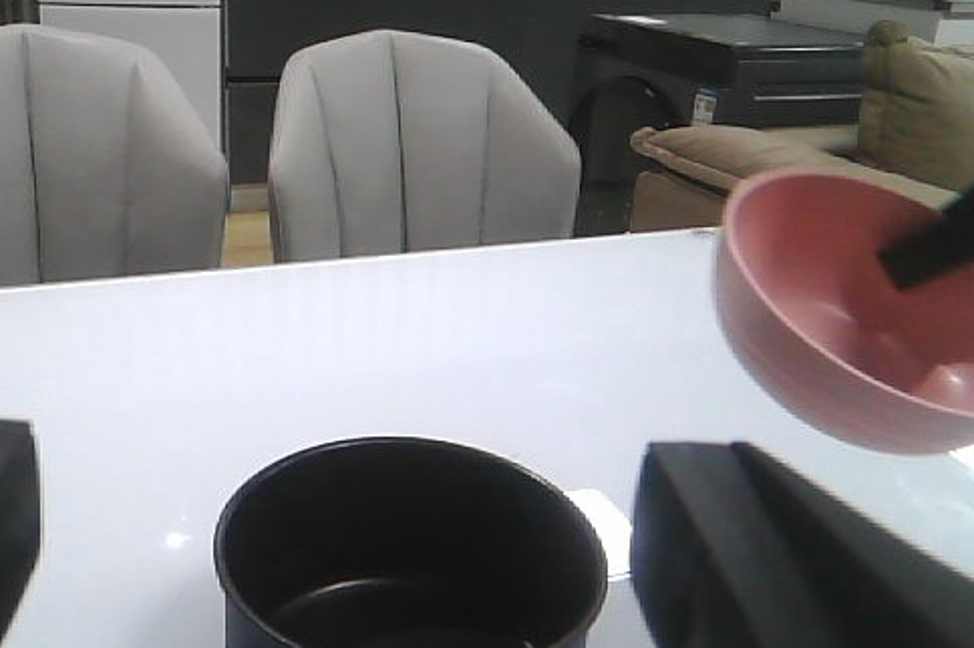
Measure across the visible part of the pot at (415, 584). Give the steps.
True size ≈ 14.8 cm
Edge pixels: (226, 613), (596, 613)
Apparent size = 596 - 226 = 370 px
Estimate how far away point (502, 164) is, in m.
1.473
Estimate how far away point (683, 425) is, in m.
0.719
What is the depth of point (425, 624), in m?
0.506
